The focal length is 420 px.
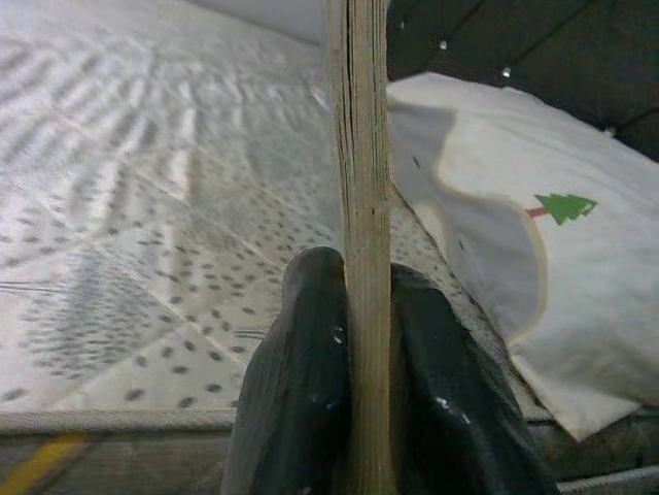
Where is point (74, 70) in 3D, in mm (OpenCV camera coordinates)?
(-337, -229, 551)

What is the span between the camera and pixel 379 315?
0.231 ft

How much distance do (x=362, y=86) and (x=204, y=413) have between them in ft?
0.714

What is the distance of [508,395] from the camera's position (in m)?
0.061

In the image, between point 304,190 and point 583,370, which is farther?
point 304,190

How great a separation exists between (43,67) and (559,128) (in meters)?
0.639

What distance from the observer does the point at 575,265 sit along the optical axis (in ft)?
1.173

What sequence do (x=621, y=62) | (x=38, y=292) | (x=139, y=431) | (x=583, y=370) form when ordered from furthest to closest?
(x=621, y=62) → (x=583, y=370) → (x=38, y=292) → (x=139, y=431)

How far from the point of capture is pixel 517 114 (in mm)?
512

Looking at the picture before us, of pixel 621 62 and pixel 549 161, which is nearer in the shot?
pixel 549 161

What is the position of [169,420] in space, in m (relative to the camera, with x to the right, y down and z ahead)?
(-0.088, 0.096, 0.228)

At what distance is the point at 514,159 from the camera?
17.70 inches

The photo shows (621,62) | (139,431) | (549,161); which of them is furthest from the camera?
(621,62)

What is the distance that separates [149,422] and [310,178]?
1.218ft

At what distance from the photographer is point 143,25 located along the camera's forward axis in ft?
2.828

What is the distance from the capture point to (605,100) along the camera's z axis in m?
0.660

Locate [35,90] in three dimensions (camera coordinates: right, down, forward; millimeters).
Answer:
(-333, -174, 473)

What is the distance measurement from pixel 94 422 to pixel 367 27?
23.0cm

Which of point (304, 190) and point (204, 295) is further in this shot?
point (304, 190)

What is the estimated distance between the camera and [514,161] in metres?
0.449

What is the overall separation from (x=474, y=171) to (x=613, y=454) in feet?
0.976

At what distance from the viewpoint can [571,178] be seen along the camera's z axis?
1.357ft

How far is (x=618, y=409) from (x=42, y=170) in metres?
0.527
